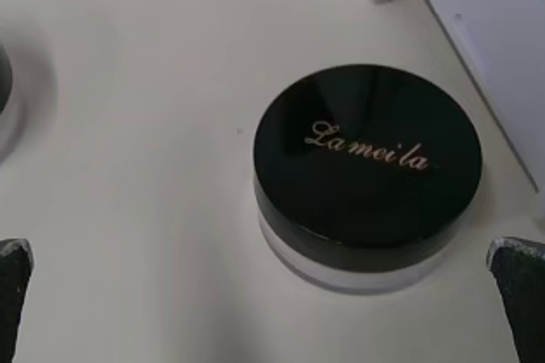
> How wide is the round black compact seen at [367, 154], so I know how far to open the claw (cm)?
5.0 centimeters wide.
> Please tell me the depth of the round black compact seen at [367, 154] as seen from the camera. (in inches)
Roughly 6.1 inches from the viewpoint.
